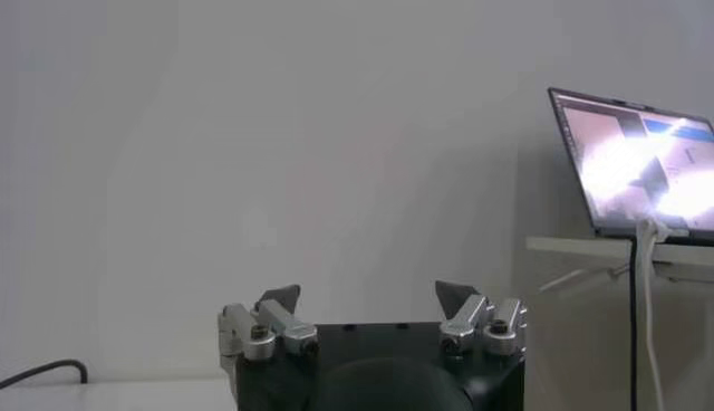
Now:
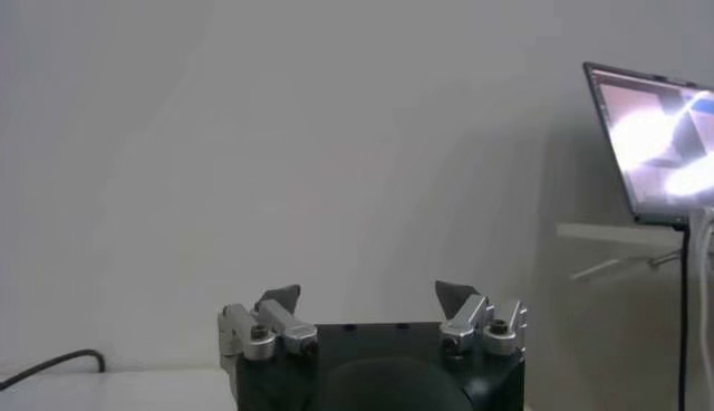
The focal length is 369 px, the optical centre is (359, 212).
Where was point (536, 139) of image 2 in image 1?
[508, 158]
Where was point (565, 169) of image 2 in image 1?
[536, 187]
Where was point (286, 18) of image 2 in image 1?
[271, 45]
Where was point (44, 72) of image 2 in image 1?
[39, 93]
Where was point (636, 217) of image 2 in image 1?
[596, 230]
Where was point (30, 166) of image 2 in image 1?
[22, 181]
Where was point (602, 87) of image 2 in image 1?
[566, 111]
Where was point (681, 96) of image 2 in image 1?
[639, 119]
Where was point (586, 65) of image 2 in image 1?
[550, 90]
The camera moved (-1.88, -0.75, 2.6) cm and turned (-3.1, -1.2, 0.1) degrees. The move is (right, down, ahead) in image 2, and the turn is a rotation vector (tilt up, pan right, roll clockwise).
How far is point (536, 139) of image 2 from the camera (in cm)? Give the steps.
Match in image 1: (508, 158)
Lens distortion: small
Without the rotation = (508, 158) rotated by (3.1, 1.2, -0.1) degrees = (518, 137)
Shift in x = 518 - 536 = -18 px
Pixels from centre = 518 - 359 = 159 px
Depth = (focal length * move right - pixels from centre * move ahead) / shift = (369 * (-1.88) - 159 * 2.6) / (-18) = (-693.72 - 413.4) / (-18) = -1107.12 / (-18) = 61.5 cm
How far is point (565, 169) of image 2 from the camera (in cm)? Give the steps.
Match in image 1: (536, 187)
Lens distortion: small
Without the rotation = (536, 187) rotated by (3.1, 1.2, -0.1) degrees = (546, 166)
Shift in x = 546 - 565 = -19 px
Pixels from centre = 546 - 359 = 187 px
Depth = (focal length * move right - pixels from centre * move ahead) / shift = (369 * (-1.88) - 187 * 2.6) / (-19) = (-693.72 - 486.2) / (-19) = -1179.92 / (-19) = 62.1 cm
